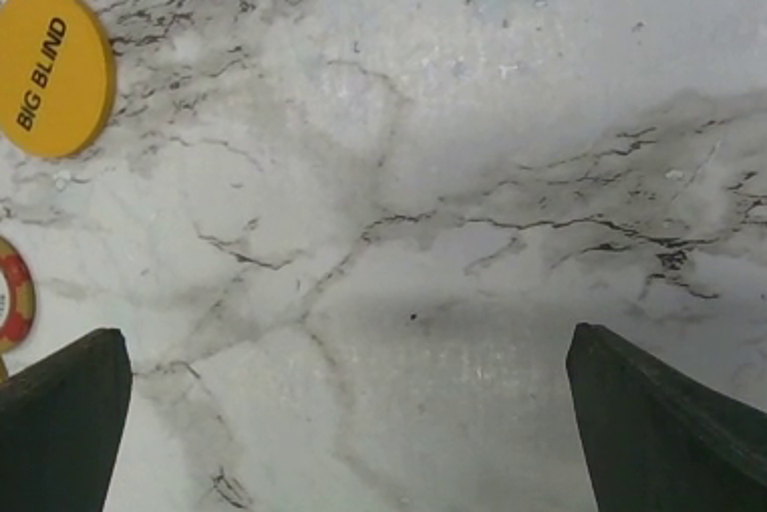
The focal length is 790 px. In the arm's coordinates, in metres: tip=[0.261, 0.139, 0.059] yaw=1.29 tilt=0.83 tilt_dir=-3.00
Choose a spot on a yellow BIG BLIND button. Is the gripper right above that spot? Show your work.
Yellow BIG BLIND button: pixel (45, 57)
Where the gripper would land: (433, 300)
Offset right in the image ≈ -0.115 m
Offset up in the image ≈ 0.064 m
Image right, in the arm's axes = (cos(yaw), sin(yaw)) = (cos(1.29), sin(1.29)) = (0.277, 0.961)
Image up, in the arm's axes = (-sin(yaw), cos(yaw)) = (-0.961, 0.277)
Move = offset right · image right + offset up · image up = -0.115 · (0.277, 0.961) + 0.064 · (-0.961, 0.277) = (-0.093, -0.093) m
Target = tip + move = (0.261, 0.139) + (-0.093, -0.093) = (0.168, 0.046) m
Length of the move = √((-0.093)² + (-0.093)²) = 0.132 m
Lined up (within 0.02 m)? 0.132 ≥ 0.02, so no
